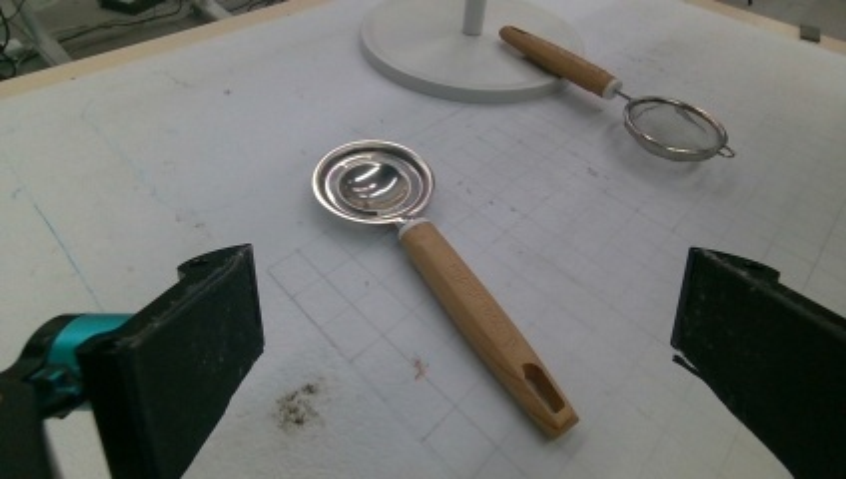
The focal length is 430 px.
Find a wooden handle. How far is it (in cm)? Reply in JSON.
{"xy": [479, 318], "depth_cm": 20.0}
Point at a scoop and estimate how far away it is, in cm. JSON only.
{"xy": [372, 180], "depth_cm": 26.3}
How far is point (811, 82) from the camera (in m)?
0.408
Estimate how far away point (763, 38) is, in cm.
46.9
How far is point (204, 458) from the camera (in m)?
0.170
